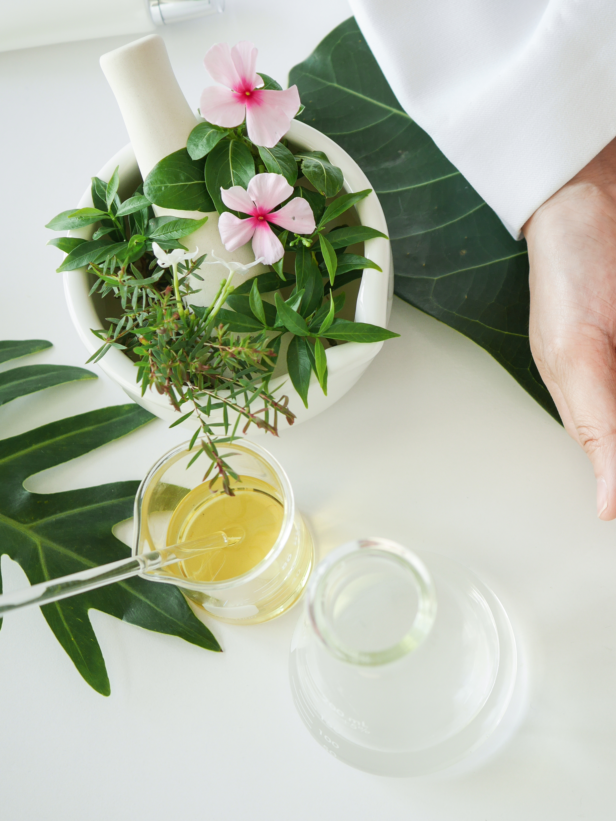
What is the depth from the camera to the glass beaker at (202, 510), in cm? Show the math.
Edge pixels: (235, 440), (235, 624)
Physical span parallel to the image plane: about 6.6 cm
Span in the image = 624 - 440 = 184 px
Focal length: about 1890 px
Distance = focal length * physical span / span in the image = 1890 * 6.6 / 184 = 67.8 cm
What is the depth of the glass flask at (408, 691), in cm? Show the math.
Edge pixels: (289, 661), (516, 661)
Physical span parallel to the image plane: about 7.6 cm
Span in the image = 516 - 289 = 227 px
Distance = focal length * physical span / span in the image = 1890 * 7.6 / 227 = 63.3 cm
